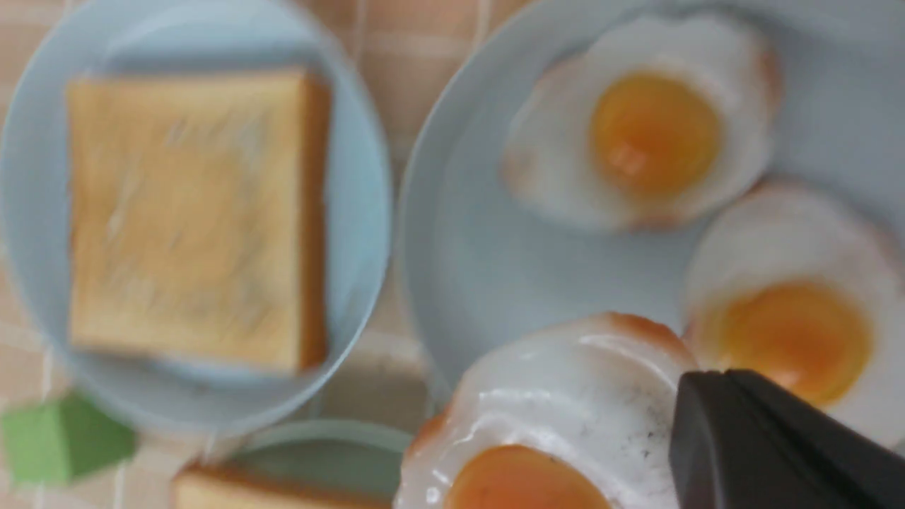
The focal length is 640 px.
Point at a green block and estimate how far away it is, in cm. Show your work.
Location: (64, 440)
Edge pixels: (58, 400), (78, 477)
Size in pixels = sqrt((78 - 58)^2 + (477 - 400)^2) = 80 px
Physical size: about 3.2 cm
Depth = focal length * physical size / size in pixels = 640 * 3.2 / 80 = 25.6 cm
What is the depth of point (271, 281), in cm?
23.7
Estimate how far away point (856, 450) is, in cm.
7.9
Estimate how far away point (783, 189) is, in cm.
19.3
